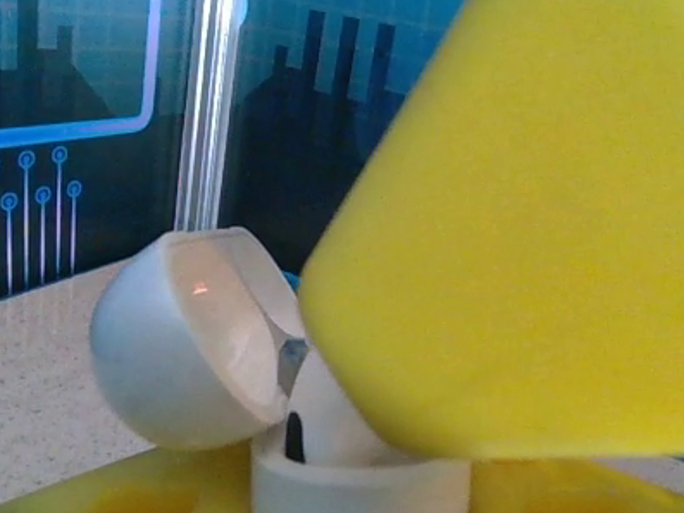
Does the surface at <167, 212> lie farther from the camera than the surface at <357, 43>?
=> yes
How far off is the surface at <398, 322> from whoever took this picture? Reply in plain English.
=> By my estimate, the surface at <398, 322> is 0.041 metres from the camera.
Work out which of the surface at <152, 18> and the surface at <192, 202> is closer to the camera. Reply in plain English.
=> Depth-wise, of the surface at <152, 18> and the surface at <192, 202>, the nearer is the surface at <152, 18>.
camera to the surface at <297, 152> distance pls
Reply in plain English.
=> From the lens, the surface at <297, 152> is about 0.766 metres away.
What's the distance from my viewpoint to the surface at <329, 209>? Reply in plain English.
=> The camera sees the surface at <329, 209> at a depth of 0.764 metres.
